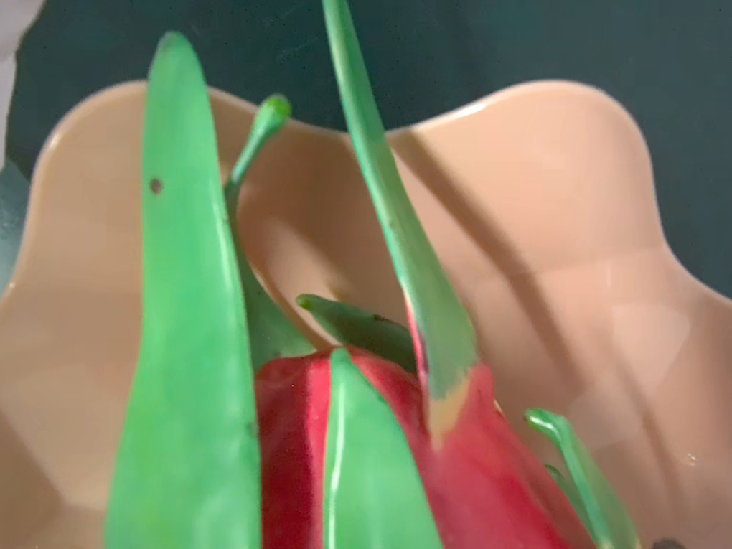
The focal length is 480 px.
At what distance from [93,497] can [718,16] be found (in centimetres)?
26.9

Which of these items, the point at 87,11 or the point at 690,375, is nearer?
the point at 690,375

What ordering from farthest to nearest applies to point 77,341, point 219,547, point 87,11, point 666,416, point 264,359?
point 87,11, point 666,416, point 77,341, point 264,359, point 219,547

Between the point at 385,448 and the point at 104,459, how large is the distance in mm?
104

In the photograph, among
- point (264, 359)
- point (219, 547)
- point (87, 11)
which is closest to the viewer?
point (219, 547)

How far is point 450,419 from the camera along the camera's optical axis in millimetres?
78

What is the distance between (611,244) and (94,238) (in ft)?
0.422

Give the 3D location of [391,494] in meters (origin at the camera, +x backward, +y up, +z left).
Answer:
(-0.063, -0.028, -0.004)

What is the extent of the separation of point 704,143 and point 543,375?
11.4 centimetres

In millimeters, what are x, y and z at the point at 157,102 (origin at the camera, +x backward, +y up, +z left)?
(-88, 28, 36)

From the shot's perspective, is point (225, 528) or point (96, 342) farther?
point (96, 342)

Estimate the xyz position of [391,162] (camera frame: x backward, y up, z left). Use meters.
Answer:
(-0.102, 0.022, -0.006)

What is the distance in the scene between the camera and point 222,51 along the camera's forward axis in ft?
0.555

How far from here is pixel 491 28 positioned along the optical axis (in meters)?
0.178

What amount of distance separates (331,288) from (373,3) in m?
0.097

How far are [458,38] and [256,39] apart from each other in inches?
2.79

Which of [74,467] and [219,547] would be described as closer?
[219,547]

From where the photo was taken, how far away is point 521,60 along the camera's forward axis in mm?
179

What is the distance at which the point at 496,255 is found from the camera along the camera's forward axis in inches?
5.53

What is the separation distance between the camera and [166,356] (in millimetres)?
74

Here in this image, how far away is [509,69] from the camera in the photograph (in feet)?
0.584

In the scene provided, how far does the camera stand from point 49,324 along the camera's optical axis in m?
0.115

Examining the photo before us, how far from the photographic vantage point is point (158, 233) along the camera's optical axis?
3.19 inches
